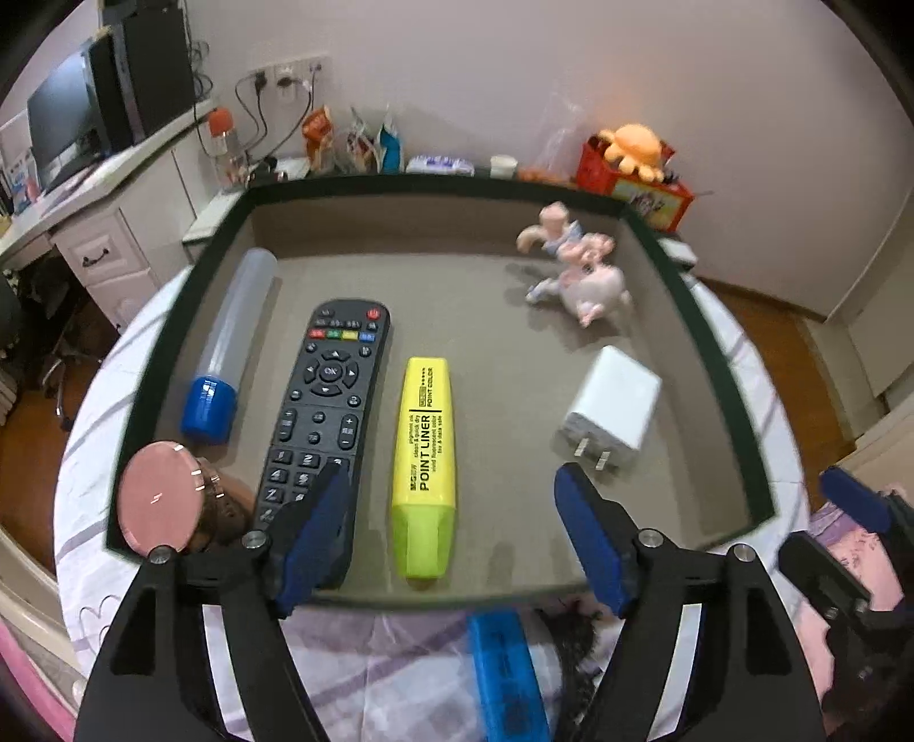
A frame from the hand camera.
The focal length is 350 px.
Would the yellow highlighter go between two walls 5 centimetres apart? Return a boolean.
True
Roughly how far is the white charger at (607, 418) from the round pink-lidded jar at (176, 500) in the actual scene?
Roughly 18 centimetres in a straight line.
